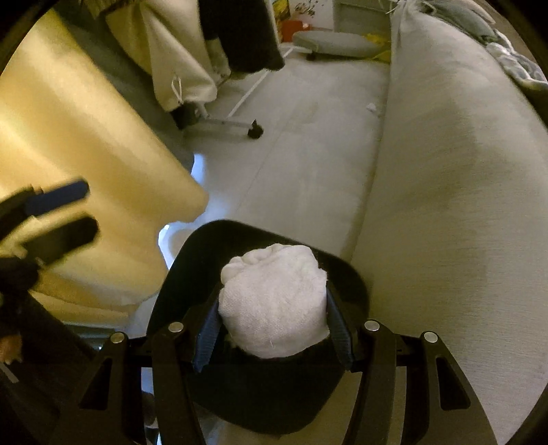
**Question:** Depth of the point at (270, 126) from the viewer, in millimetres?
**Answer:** 650 mm

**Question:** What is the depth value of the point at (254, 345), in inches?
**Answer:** 3.7 in

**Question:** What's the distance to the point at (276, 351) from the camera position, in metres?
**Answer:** 0.096 m

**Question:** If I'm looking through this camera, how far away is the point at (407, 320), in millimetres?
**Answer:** 111 mm

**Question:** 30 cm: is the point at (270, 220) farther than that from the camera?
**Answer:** yes

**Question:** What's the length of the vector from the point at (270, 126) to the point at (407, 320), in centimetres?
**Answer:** 68.7 cm

